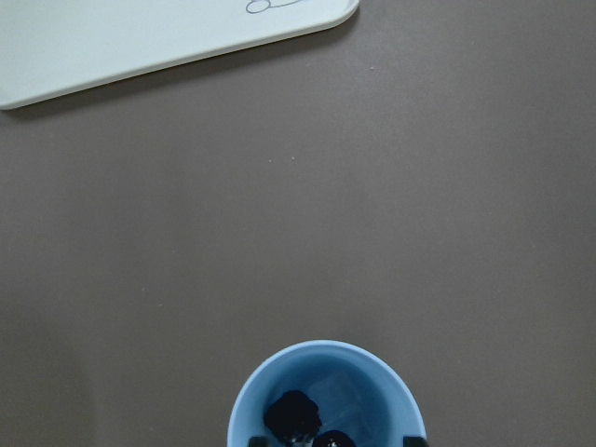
Operator: depth of the cup near (x=363, y=368)
Robot: 19.7 cm.
Operator: How far off is the point at (x=357, y=163) from whoever took this picture?
Robot: 28.9 cm.
Operator: Camera-wise, the point at (x=574, y=66) or the point at (x=294, y=413), which is closer?
Robot: The point at (x=294, y=413).
Operator: What's the distance from my viewpoint to the point at (x=371, y=16)?
Robot: 32.2 cm.
Operator: The point at (x=37, y=327) is how far from the camera?
Robot: 27.5 cm.
Operator: Give me the depth of the point at (x=291, y=176).
Robot: 29.0 cm.
Operator: Report the depth value at the point at (x=488, y=206).
Robot: 27.3 cm.
